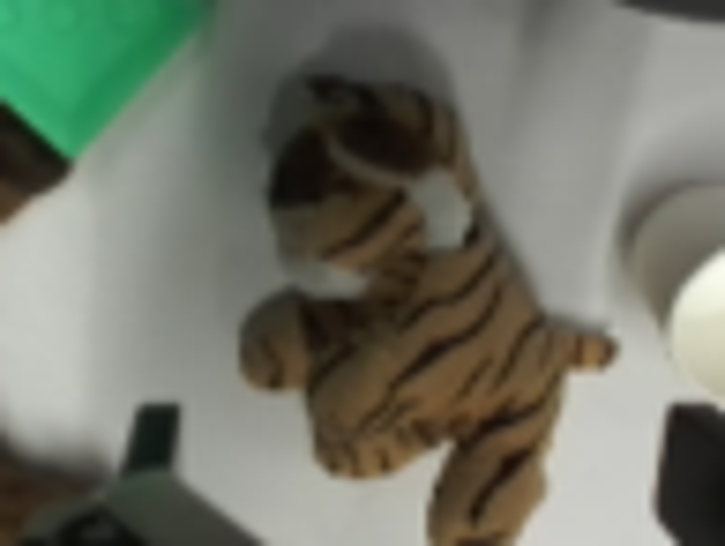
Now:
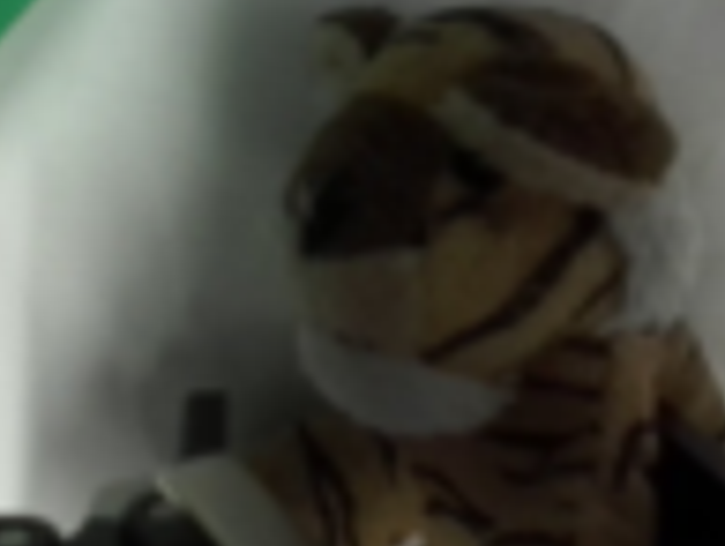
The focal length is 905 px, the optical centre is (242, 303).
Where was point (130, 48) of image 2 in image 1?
[202, 93]
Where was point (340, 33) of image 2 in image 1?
[315, 88]
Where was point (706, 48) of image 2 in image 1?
[518, 87]
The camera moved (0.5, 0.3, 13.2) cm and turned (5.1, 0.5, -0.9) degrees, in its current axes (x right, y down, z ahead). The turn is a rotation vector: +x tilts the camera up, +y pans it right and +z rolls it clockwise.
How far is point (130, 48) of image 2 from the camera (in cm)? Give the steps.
In image 1: (202, 93)
Lens distortion: small
With the camera's turn undone = (202, 93) rotated by (-5.1, -0.5, 0.9) degrees = (197, 176)
Disparity in y = 176 - 48 = 128 px
Pixels from centre = 176 - 303 = -127 px
Depth = (focal length * move down - pixels from centre * move ahead) / disparity = (905 * 0.3 - (-127) * 13.2) / 128 = (271.5 - (-1676.4)) / 128 = 1947.9 / 128 = 15.2 cm
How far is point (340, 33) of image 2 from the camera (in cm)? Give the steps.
In image 1: (315, 88)
Lens distortion: small
With the camera's turn undone = (315, 88) rotated by (-5.1, -0.5, 0.9) degrees = (309, 173)
Disparity in y = 173 - 33 = 140 px
Pixels from centre = 173 - 303 = -130 px
Depth = (focal length * move down - pixels from centre * move ahead) / disparity = (905 * 0.3 - (-130) * 13.2) / 140 = (271.5 - (-1716)) / 140 = 1987.5 / 140 = 14.2 cm
